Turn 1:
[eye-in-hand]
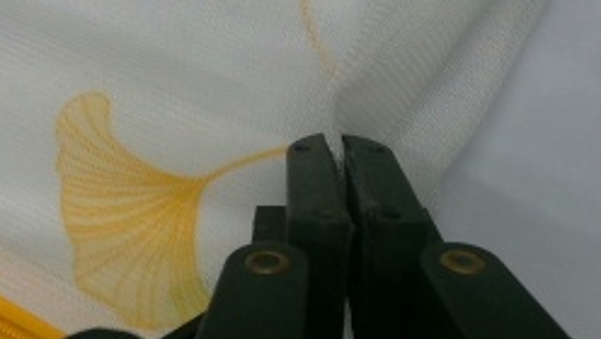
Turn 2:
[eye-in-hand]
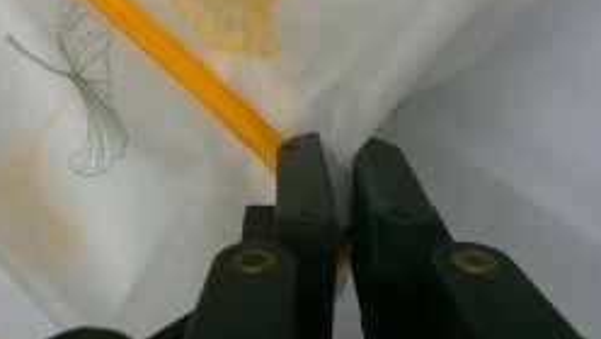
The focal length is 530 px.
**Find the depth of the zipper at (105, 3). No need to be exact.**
17 centimeters

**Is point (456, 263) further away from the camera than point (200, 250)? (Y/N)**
N

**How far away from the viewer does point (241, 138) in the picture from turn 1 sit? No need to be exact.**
14 centimeters

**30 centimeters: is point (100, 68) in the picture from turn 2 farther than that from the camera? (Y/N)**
N

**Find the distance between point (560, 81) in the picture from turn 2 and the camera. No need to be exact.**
15 centimeters

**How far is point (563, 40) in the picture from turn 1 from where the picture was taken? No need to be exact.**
12 centimeters

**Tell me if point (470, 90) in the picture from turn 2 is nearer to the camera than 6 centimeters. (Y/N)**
N

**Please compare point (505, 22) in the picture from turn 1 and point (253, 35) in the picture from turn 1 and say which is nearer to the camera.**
point (505, 22) in the picture from turn 1

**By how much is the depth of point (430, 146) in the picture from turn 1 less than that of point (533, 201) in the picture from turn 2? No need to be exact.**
2 centimeters

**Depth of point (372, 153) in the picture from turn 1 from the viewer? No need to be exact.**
10 centimeters

